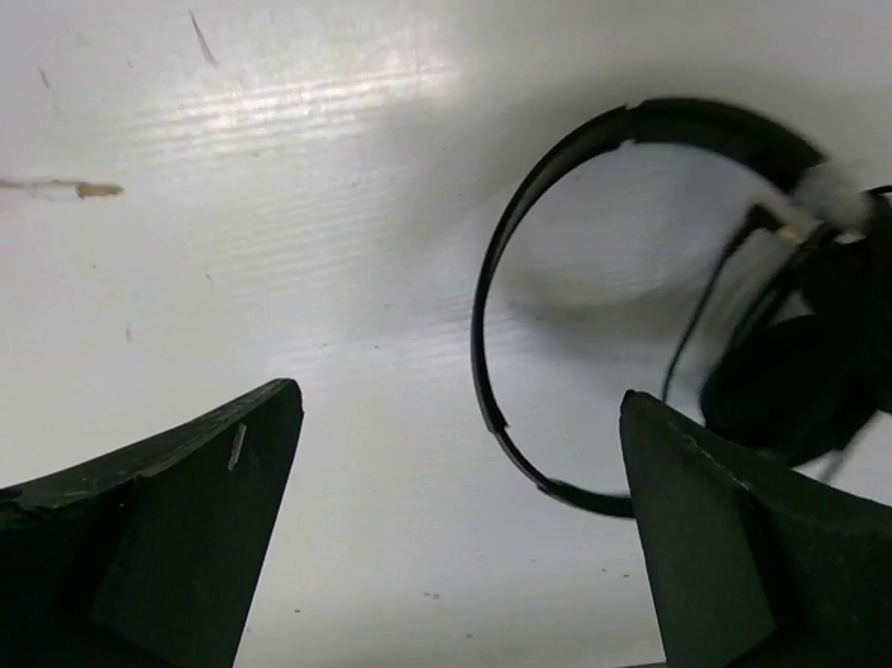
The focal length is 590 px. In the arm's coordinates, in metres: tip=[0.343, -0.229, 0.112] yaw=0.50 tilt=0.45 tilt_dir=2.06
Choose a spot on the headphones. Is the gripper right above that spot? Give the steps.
Headphones: pixel (793, 387)
Going straight down, the gripper lands at: (468, 260)
Offset right in the picture ≈ 0.117 m
Offset up in the picture ≈ -0.028 m
Picture right, in the arm's axes = (cos(yaw), sin(yaw)) = (cos(0.50), sin(0.50)) = (0.878, 0.479)
Picture up, in the arm's axes = (-sin(yaw), cos(yaw)) = (-0.479, 0.878)
Move = offset right × picture right + offset up × picture up = 0.117 × (0.878, 0.479) + (-0.028) × (-0.479, 0.878) = (0.116, 0.031) m
Goal = tip + move = (0.343, -0.229) + (0.116, 0.031) = (0.459, -0.198) m
Length of the move = √(0.116² + 0.031²) = 0.120 m
Lined up (within 0.02 m)? 0.120 ≥ 0.02, so no
